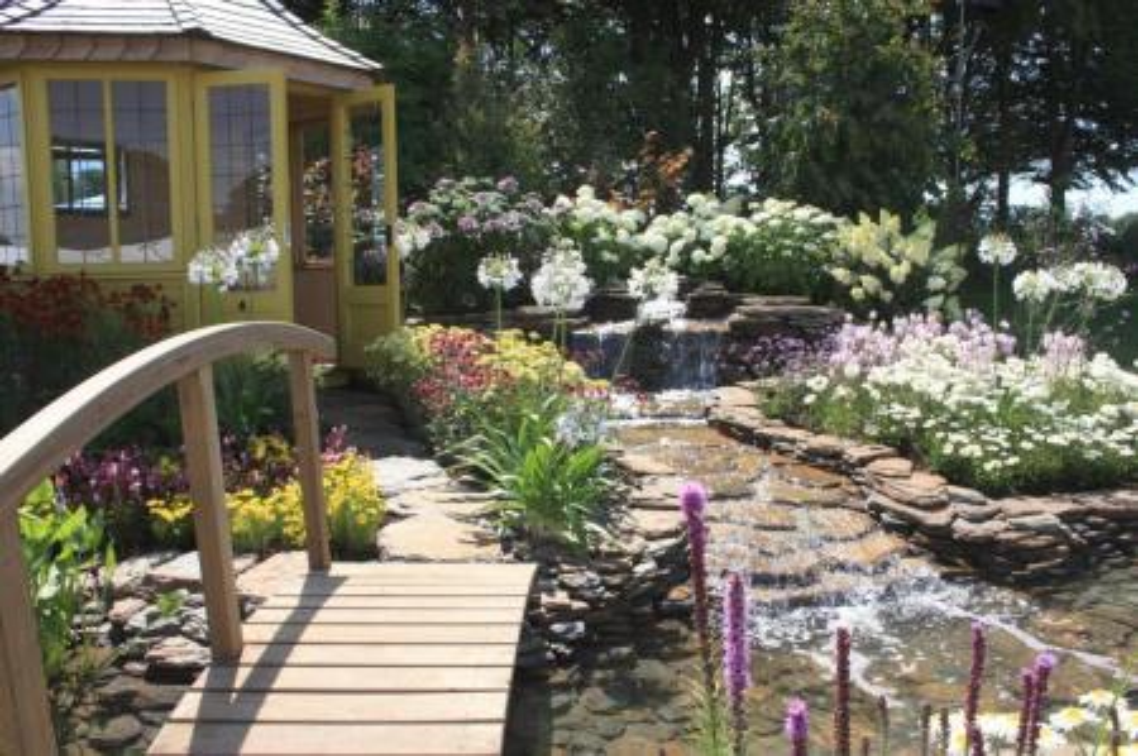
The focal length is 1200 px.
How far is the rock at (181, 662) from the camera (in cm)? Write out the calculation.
Opposite edges: (144, 659), (210, 659)
True span ≈ 25.4 cm
Span in the image = 210 − 144 = 66 px
Depth = focal length × true span / span in the image = 1200 × 25.4 / 66 = 461.8 cm
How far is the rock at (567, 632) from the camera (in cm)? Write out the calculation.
Opposite edges: (549, 630), (585, 628)
True span ≈ 15.8 cm
Span in the image = √((585 − 549)² + (630 − 628)²) = 36 px
Depth = focal length × true span / span in the image = 1200 × 15.8 / 36 = 526.7 cm
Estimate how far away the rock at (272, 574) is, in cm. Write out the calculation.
Opposite edges: (236, 584), (308, 563)
True span ≈ 30.8 cm
Span in the image = √((308 − 236)² + (584 − 563)²) = 75 px
Depth = focal length × true span / span in the image = 1200 × 30.8 / 75 = 492.8 cm
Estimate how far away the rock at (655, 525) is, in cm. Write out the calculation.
Opposite edges: (629, 522), (682, 524)
True span ≈ 27.2 cm
Span in the image = √((682 − 629)² + (524 − 522)²) = 53 px
Depth = focal length × true span / span in the image = 1200 × 27.2 / 53 = 615.8 cm
